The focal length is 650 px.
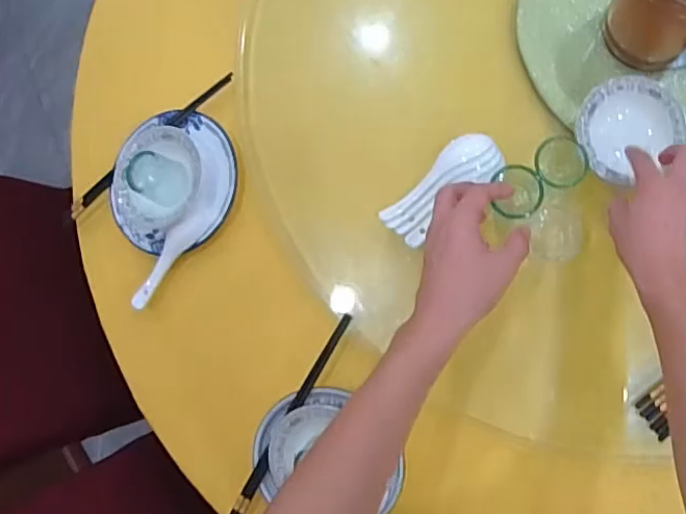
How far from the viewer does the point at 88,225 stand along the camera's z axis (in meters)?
0.74

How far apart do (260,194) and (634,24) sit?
433mm

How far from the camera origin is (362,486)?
0.42 metres

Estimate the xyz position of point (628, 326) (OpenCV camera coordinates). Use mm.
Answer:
(291, 72, 612)

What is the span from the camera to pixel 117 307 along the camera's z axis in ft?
2.40

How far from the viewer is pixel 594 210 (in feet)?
2.08

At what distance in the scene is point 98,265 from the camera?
0.74m

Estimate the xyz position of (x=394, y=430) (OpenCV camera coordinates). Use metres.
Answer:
(0.033, 0.121, 0.443)

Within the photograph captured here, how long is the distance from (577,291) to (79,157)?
61.3cm

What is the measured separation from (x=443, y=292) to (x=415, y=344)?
47mm

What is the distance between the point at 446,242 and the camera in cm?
50.1

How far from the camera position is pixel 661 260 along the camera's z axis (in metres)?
0.46

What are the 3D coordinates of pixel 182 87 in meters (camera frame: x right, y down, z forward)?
(-0.196, -0.194, 0.722)

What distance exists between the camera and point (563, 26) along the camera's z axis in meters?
0.62

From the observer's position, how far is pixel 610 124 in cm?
56.9
